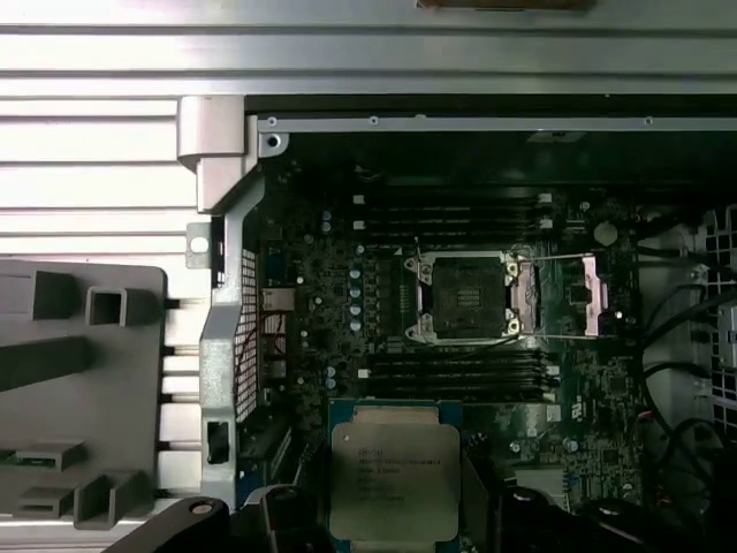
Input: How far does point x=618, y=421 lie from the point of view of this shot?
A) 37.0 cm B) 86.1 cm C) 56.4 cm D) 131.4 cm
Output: A) 37.0 cm
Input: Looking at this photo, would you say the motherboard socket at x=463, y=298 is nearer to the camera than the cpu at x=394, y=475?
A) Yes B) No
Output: B) No
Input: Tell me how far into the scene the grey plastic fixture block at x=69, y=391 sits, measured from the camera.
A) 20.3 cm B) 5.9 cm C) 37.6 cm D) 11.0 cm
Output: C) 37.6 cm
